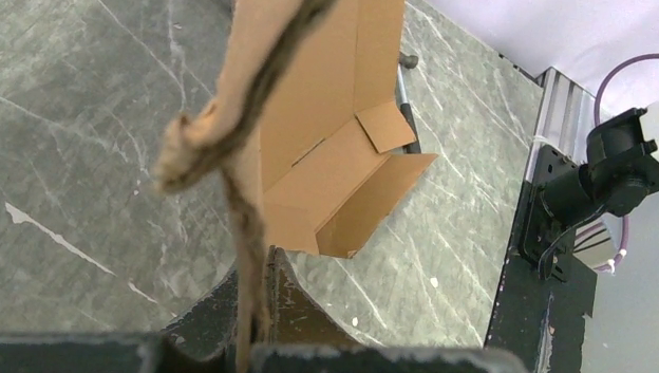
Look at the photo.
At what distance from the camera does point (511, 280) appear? I'd say 526 millimeters.
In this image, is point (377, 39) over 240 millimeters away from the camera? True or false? True
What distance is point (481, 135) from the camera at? Roughly 626 millimeters.
